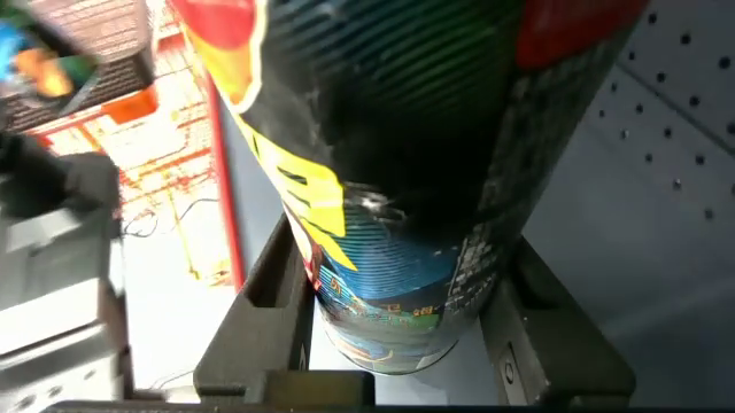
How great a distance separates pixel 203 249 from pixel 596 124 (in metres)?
1.33

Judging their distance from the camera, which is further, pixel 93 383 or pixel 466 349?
pixel 93 383

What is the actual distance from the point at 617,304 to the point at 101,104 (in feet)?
2.53

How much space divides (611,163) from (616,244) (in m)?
0.06

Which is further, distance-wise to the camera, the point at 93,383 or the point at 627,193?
the point at 93,383

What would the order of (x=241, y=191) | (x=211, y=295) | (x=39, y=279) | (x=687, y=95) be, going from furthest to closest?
(x=211, y=295) > (x=39, y=279) > (x=241, y=191) > (x=687, y=95)

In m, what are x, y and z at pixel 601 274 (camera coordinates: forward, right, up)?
(0.243, 0.151, -0.047)

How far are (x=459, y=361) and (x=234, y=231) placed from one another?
0.599ft

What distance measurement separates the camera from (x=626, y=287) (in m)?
0.24

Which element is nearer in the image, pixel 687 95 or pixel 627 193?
pixel 687 95

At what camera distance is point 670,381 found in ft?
0.68

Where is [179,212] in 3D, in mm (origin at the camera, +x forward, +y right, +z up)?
(1465, -723, -41)

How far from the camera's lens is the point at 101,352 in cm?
38.2

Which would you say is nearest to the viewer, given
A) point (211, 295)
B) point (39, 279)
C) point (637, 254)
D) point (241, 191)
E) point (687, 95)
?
point (687, 95)

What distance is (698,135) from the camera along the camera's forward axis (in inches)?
7.94

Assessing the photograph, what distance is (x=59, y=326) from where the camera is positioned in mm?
374

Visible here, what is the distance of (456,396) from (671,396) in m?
0.11

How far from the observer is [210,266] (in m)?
1.30

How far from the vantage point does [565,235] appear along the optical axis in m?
0.26

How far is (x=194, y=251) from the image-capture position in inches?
53.22

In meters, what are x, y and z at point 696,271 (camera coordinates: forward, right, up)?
(0.225, 0.198, -0.042)

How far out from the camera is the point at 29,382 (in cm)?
36.8

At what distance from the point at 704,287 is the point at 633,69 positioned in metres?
0.14
